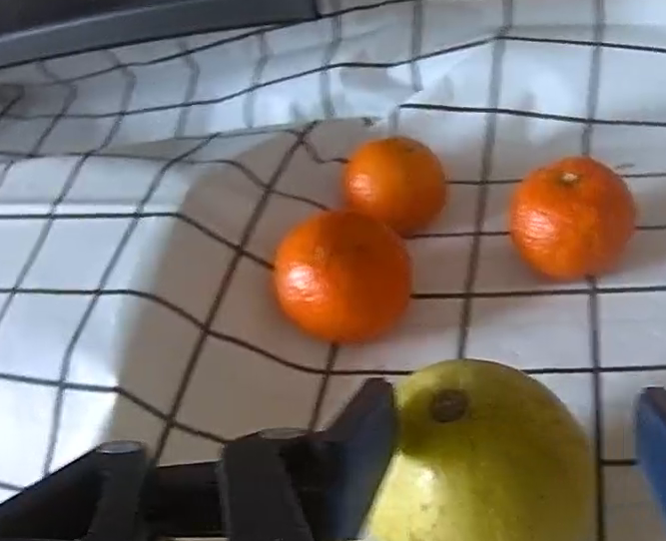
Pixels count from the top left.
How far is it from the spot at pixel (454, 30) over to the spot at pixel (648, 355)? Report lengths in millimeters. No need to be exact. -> 200 millimetres
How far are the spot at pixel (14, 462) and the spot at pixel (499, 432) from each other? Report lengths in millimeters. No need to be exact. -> 173 millimetres
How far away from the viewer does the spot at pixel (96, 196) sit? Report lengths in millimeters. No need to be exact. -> 305 millimetres
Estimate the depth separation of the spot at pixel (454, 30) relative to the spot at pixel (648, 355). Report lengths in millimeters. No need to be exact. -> 124 millimetres
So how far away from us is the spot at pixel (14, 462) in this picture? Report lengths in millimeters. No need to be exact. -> 240 millimetres
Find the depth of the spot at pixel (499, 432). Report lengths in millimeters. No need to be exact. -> 158 millimetres
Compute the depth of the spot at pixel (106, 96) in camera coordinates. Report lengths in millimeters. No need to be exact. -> 442 millimetres
